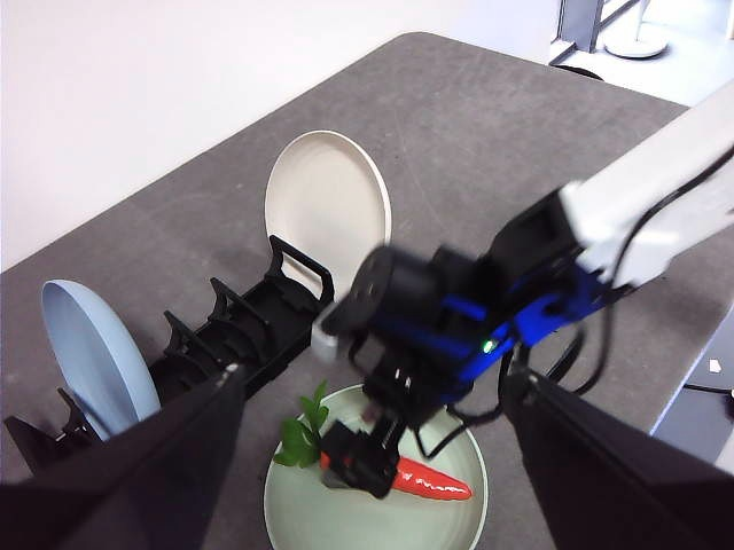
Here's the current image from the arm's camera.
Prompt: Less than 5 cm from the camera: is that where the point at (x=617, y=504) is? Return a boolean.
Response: False

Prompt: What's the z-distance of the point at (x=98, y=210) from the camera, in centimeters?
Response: It's about 81.8 cm away.

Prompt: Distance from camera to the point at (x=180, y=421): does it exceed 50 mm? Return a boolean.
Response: True

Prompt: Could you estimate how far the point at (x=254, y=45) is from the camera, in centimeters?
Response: It's roughly 88.1 cm from the lens.

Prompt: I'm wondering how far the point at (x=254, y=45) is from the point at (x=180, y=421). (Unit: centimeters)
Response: Just about 90.2 cm.

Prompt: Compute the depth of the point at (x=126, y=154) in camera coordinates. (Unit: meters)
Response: It's 0.808 m away.

